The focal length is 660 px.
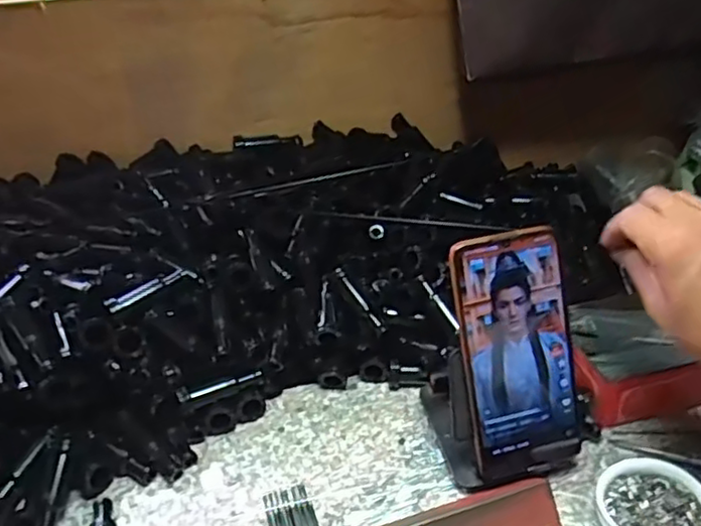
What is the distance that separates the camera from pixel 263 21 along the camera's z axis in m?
0.67

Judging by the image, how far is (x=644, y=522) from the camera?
41.2 centimetres

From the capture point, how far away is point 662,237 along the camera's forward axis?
375 millimetres

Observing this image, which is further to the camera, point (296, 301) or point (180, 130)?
point (180, 130)

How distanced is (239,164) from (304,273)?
157mm

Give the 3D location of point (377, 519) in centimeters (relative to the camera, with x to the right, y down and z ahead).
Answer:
(1.9, 17.9, 45.3)

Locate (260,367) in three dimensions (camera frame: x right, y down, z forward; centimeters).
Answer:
(-7.2, 8.5, 54.5)

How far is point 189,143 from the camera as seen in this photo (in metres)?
0.70

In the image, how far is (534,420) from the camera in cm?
44.9

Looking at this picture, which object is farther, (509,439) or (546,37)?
(546,37)

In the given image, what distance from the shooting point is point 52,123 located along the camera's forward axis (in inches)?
26.58

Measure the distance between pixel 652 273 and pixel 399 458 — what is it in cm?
23.2

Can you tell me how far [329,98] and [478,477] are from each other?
0.43 meters

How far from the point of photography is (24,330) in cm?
51.1

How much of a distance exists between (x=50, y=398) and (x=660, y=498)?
438 mm

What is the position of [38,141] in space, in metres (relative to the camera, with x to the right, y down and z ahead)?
(-0.298, -0.115, 0.682)

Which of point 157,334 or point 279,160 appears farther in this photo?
point 279,160

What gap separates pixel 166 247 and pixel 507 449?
349mm

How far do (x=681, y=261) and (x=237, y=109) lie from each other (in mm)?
476

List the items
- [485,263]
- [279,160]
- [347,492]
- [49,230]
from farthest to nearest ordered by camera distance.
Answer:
[279,160] → [49,230] → [347,492] → [485,263]

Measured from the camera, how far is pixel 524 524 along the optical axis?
426 millimetres

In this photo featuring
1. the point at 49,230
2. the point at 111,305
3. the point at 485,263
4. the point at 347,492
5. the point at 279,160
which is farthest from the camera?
the point at 279,160

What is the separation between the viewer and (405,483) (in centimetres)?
47.7
